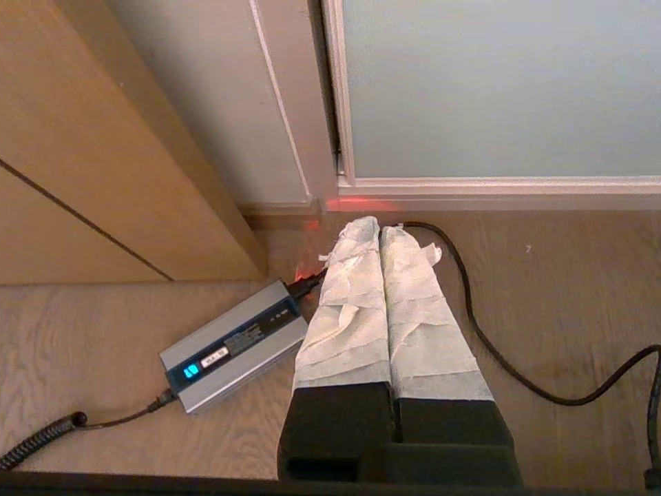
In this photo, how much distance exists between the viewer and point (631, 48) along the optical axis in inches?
16.96

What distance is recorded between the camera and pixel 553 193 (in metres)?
0.680

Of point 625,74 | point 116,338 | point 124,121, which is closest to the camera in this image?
point 124,121

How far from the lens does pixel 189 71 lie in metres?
0.426

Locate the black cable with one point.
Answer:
[510,365]

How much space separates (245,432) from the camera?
61.0cm

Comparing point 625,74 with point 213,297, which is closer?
point 625,74

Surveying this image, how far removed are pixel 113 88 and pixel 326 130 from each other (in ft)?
0.920

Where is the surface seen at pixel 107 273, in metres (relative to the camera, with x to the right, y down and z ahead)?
(-0.316, 0.037, 0.634)

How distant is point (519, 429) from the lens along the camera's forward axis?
609 millimetres

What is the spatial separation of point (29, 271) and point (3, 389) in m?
0.182

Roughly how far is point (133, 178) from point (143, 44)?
0.391 ft

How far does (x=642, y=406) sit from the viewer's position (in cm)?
60.9

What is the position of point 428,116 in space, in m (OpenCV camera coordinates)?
(0.115, -0.156, 0.531)

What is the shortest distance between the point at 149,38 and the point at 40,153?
133 millimetres

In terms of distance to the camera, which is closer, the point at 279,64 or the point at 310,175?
the point at 279,64

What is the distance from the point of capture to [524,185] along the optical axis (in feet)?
2.204

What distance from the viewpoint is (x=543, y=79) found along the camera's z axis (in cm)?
47.3
